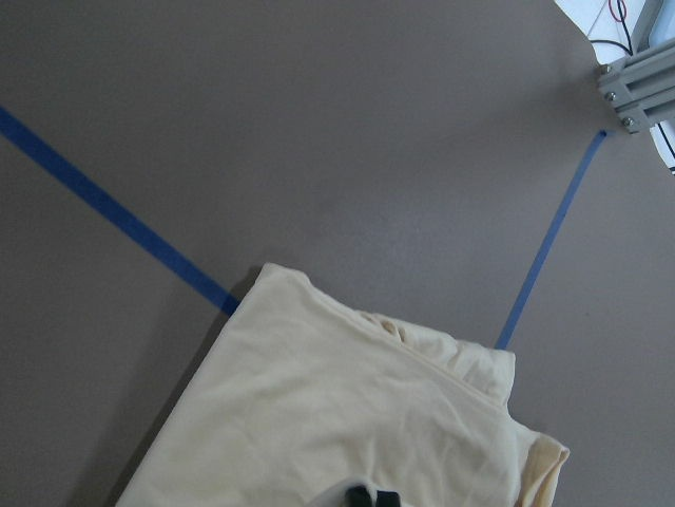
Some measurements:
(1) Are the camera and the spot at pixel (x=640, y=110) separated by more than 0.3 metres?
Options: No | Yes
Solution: Yes
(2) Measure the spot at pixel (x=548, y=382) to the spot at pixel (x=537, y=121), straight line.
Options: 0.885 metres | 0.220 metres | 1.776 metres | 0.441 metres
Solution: 0.220 metres
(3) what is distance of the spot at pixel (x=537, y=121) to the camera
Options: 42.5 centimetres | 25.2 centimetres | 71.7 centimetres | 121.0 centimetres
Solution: 42.5 centimetres
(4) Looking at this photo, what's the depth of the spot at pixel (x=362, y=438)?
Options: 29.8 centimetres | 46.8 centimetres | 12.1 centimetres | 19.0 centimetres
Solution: 29.8 centimetres
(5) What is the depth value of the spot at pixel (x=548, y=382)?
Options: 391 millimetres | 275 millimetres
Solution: 391 millimetres
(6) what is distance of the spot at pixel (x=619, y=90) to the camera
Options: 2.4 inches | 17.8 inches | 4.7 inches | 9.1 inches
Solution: 17.8 inches
